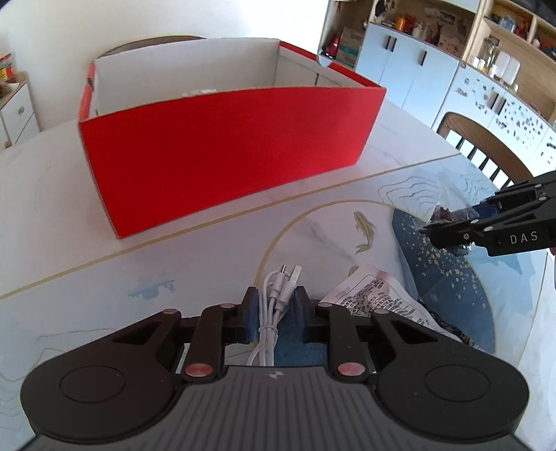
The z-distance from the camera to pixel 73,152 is 0.254 metres.
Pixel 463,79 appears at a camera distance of 1.296 metres.
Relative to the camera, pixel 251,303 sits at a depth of 0.114 metres.
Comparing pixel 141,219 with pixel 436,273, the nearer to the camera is pixel 141,219.
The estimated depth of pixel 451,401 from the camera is 0.039 metres.
